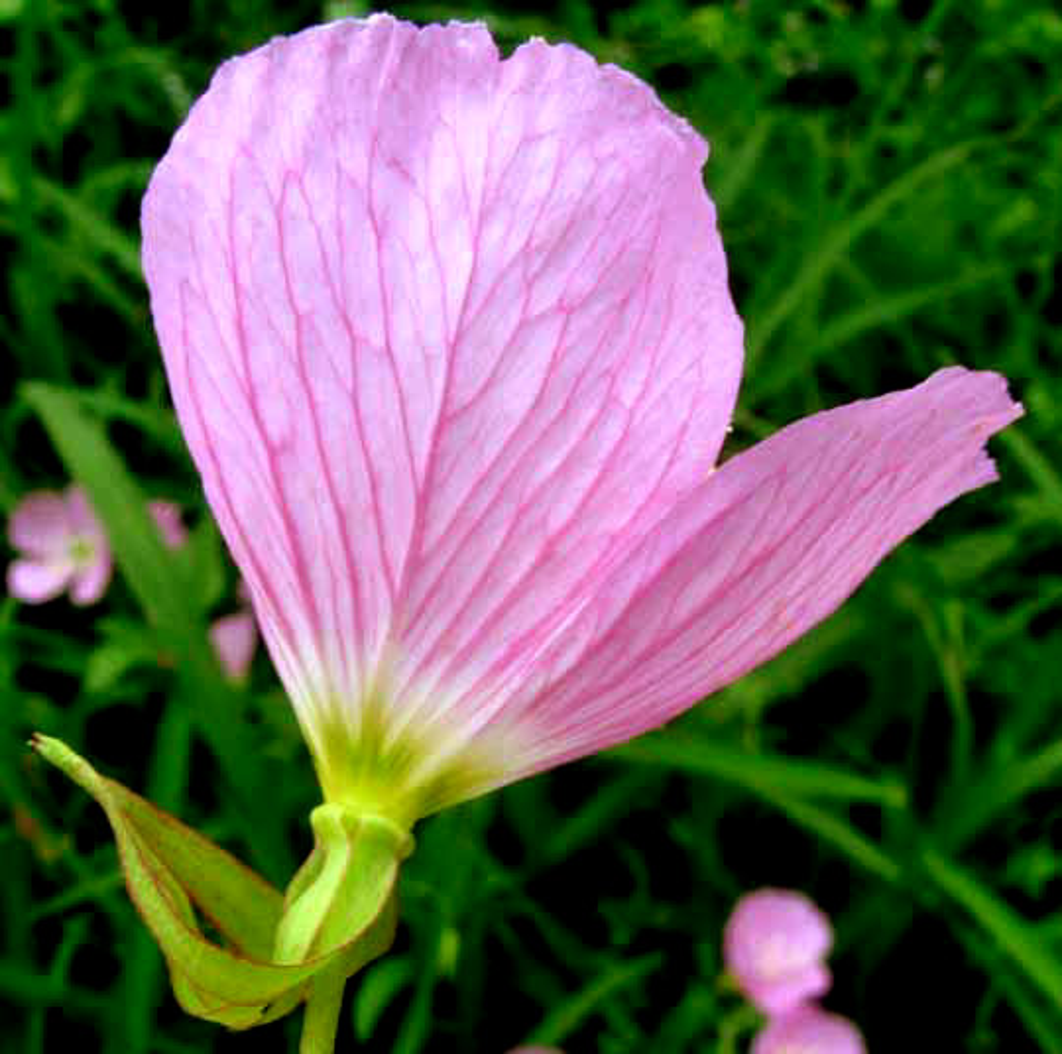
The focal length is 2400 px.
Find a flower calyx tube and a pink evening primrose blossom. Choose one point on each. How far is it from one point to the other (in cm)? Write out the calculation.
Flower calyx tube: pixel (254, 909), depth ≈ 10.5 cm
Pink evening primrose blossom: pixel (496, 406), depth ≈ 10.8 cm
Gap across the image ≈ 2.5 cm
Depth gap = 10.8 − 10.5 = 0.3 cm
Straight-line distance = √(gap across the image² + depth gap²) = √(2.5² + 0.3²) = 2.5 cm
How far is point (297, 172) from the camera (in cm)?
10.7
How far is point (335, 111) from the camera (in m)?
0.107
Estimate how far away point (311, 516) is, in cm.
10.9
